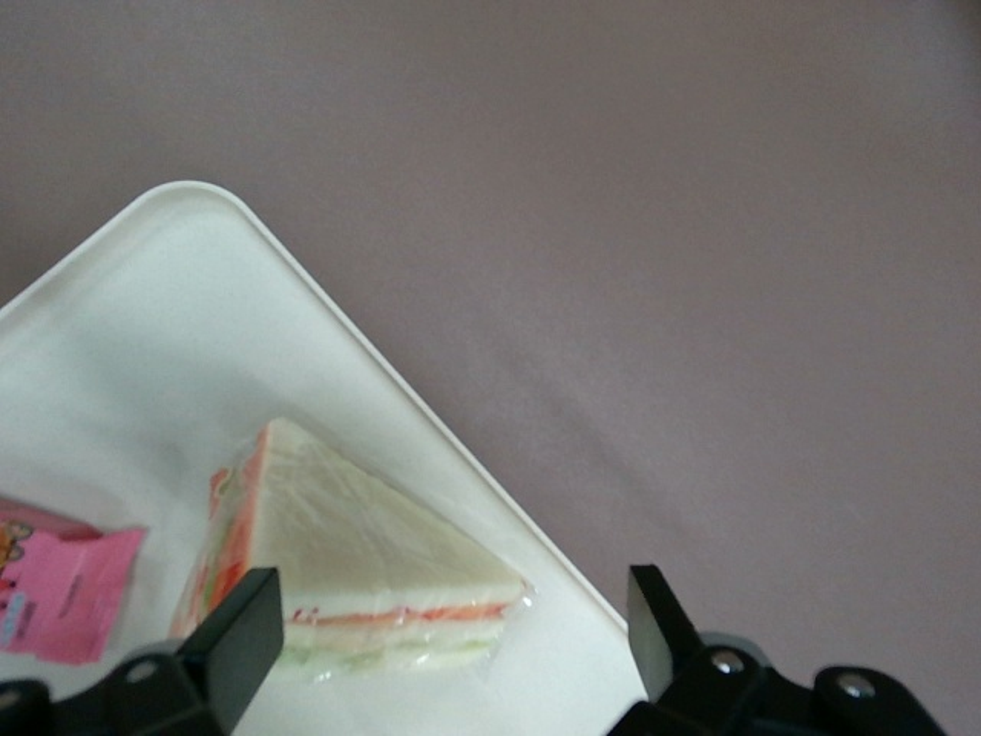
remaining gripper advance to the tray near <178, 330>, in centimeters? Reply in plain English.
Looking down the gripper's axis, the fingertips are behind the tray near <178, 330> by 12.9 centimeters.
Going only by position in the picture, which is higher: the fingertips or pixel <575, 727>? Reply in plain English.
The fingertips are higher in the picture.
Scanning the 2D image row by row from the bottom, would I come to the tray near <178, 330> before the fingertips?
No.
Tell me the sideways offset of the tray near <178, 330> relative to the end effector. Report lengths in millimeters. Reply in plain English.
The side offset from the fingertips to the tray near <178, 330> works out to 141 millimeters left.
